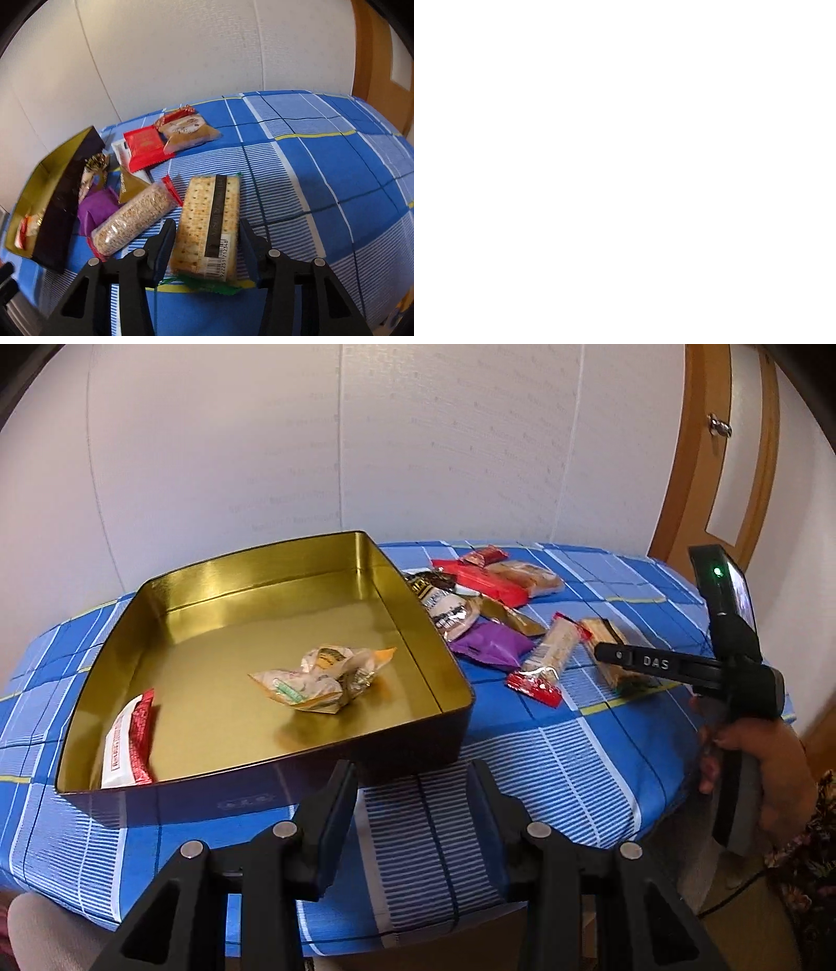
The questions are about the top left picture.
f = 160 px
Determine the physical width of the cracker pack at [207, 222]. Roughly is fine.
about 0.04 meters

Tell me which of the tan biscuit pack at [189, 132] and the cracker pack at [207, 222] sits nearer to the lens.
the cracker pack

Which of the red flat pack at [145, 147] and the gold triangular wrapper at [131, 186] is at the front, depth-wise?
the gold triangular wrapper

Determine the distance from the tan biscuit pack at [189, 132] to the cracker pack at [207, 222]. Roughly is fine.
about 0.12 meters

